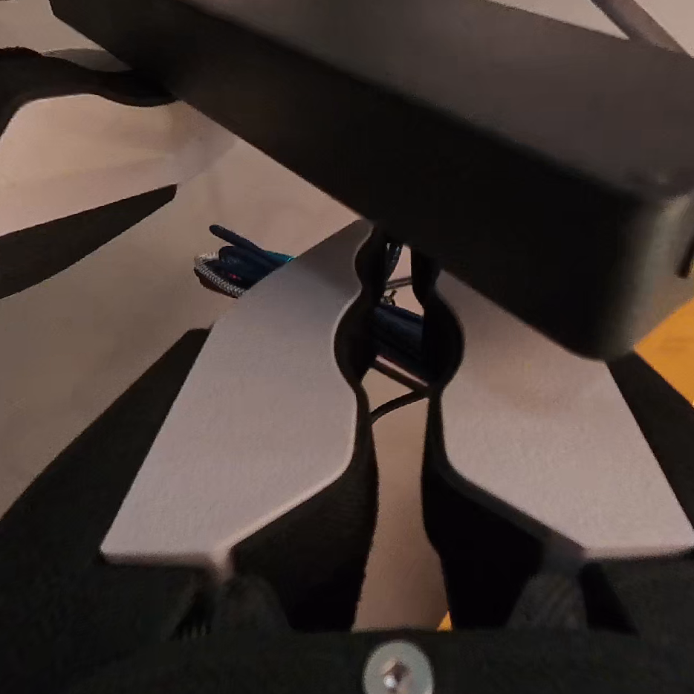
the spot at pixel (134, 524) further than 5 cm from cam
Yes
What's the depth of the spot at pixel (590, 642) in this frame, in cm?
The spot at pixel (590, 642) sits about 5.5 cm away.
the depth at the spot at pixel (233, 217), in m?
The depth is 0.310 m.
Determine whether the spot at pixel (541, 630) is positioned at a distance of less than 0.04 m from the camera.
No
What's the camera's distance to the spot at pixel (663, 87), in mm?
The camera is 66 mm from the spot at pixel (663, 87).
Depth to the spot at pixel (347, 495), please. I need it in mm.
About 75 mm from the camera.
